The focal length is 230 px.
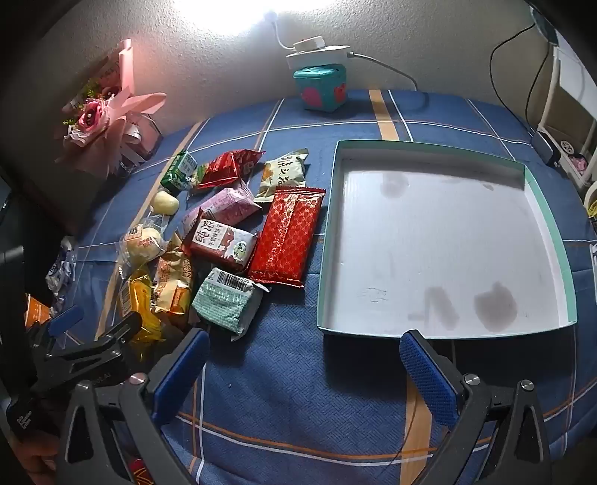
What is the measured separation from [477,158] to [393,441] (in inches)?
13.40

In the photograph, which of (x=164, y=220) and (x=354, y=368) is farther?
(x=164, y=220)

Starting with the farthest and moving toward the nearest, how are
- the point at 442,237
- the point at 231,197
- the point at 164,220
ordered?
1. the point at 164,220
2. the point at 231,197
3. the point at 442,237

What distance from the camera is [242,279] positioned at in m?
0.21

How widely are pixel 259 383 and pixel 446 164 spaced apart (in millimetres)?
338

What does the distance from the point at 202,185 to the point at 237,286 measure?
0.569ft

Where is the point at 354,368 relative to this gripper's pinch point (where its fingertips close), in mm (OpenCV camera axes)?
(43, 52, 45)

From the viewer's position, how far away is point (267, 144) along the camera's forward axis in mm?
340

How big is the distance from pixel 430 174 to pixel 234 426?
0.36 meters

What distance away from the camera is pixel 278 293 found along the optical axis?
0.727 ft

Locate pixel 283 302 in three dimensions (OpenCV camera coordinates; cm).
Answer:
(-1.8, 3.8, 21.6)

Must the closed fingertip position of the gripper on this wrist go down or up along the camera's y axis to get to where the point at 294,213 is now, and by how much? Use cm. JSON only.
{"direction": "up", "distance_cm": 8.9}

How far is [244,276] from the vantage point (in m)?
0.23

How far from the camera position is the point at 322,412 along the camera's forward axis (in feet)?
0.53

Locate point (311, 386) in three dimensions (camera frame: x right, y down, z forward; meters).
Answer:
(0.008, 0.105, 0.174)

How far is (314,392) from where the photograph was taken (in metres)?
0.17

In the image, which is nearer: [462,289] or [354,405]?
[354,405]

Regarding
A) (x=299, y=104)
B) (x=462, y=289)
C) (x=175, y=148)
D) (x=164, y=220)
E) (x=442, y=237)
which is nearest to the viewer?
(x=462, y=289)

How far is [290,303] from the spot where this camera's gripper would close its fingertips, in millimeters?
86

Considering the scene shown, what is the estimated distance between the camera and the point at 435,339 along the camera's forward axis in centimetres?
14.8

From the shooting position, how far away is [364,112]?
1.101 feet

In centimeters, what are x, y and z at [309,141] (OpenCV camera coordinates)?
(1.1, -18.6, 31.9)

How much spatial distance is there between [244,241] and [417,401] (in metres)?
0.22

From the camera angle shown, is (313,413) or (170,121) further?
(170,121)

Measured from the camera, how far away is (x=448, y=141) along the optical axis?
0.27 meters

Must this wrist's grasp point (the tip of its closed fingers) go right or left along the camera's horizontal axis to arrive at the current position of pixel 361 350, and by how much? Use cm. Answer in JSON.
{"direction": "right", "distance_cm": 4.9}

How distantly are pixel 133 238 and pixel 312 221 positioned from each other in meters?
0.24
